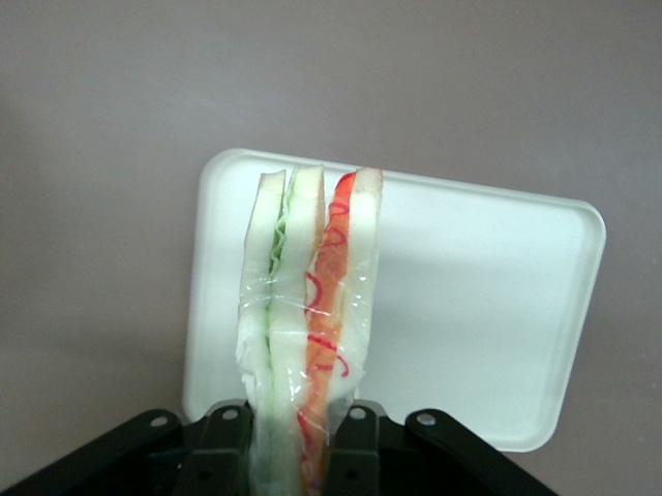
Query: I'm trying to figure out how much farther back pixel (634, 321) is than pixel (313, 56). Any idea? Roughly is fine. Don't use digits.
Result: seventy-seven millimetres
Query: Looking at this photo, what's the depth of pixel (63, 339)? Roughly is fine. Don't use digits.
Result: three hundred fifty-eight millimetres
Query: Check which of pixel (118, 59) and pixel (574, 243) is farther from the camera.
Result: pixel (574, 243)
Query: What depth does the camera see pixel (535, 311) at? Roughly is fine. Don't use digits.
Result: four hundred millimetres
Query: Find the distance between pixel (126, 252) and the camera. Roughly is fine. Don't use digits.
Result: three hundred fifty millimetres
